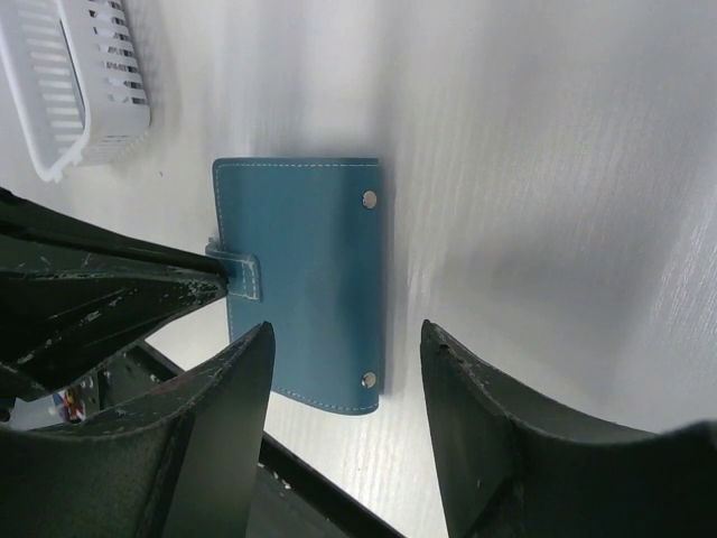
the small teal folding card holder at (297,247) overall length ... 10.0 cm.
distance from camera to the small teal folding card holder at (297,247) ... 17.1 cm.
